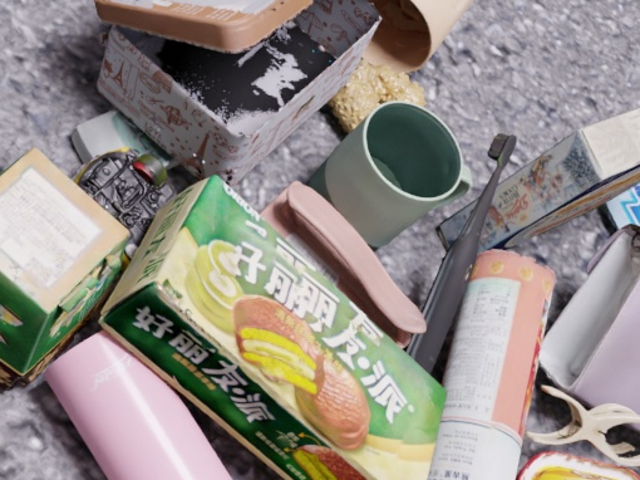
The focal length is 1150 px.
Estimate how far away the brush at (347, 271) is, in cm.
84.2
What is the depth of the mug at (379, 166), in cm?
87.6
